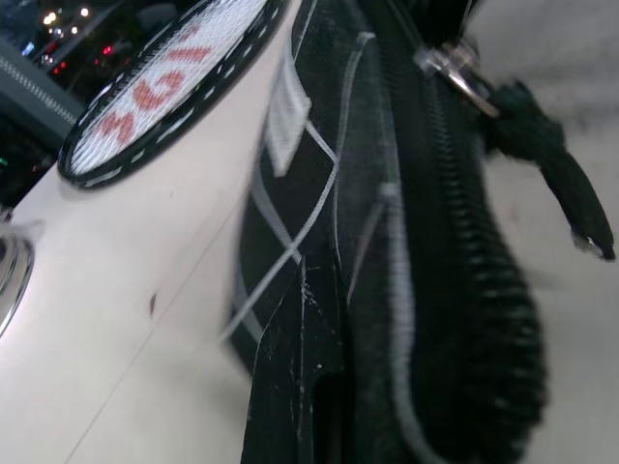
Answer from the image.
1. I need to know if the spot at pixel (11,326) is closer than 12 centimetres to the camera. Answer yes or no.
no
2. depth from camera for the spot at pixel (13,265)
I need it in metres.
It's about 0.322 metres away.
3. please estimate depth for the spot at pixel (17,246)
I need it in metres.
The spot at pixel (17,246) sits about 0.348 metres away.
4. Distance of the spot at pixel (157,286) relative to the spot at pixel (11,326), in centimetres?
17.4 centimetres
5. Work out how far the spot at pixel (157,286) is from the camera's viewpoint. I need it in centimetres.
23.1 centimetres from the camera.
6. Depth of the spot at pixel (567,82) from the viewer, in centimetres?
I'd say 15.9 centimetres.
